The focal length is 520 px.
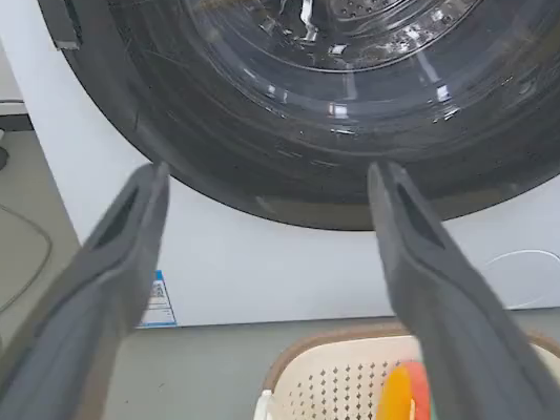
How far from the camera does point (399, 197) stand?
9.4cm

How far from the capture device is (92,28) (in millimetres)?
369

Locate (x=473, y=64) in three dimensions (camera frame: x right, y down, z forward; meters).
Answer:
(0.171, -0.129, 0.446)

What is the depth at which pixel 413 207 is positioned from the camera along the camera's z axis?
0.090 m

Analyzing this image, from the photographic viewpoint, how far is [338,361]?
1.745 ft

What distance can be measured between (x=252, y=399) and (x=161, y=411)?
0.356 feet

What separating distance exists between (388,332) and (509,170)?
0.623 ft

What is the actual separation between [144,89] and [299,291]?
32.0 cm

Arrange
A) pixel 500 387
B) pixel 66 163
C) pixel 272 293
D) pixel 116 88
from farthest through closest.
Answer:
pixel 272 293
pixel 66 163
pixel 116 88
pixel 500 387

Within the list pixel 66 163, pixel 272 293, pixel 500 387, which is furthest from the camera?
pixel 272 293

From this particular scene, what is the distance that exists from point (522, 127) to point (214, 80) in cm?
26.7

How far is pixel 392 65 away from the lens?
0.462 metres

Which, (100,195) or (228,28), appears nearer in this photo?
(228,28)

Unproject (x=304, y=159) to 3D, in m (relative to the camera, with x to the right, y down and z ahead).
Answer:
(0.021, -0.046, 0.464)

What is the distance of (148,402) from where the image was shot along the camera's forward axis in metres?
0.643

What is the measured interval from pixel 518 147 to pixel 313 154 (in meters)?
0.178

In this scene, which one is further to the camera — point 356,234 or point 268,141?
point 356,234

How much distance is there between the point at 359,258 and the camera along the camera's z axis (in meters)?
0.588

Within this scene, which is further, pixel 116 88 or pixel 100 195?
pixel 100 195

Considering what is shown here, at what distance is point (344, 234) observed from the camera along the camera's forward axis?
561mm

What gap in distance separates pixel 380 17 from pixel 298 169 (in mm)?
154

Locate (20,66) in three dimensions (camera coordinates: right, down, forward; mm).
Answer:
(-220, -120, 420)

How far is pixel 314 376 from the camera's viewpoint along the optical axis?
534mm
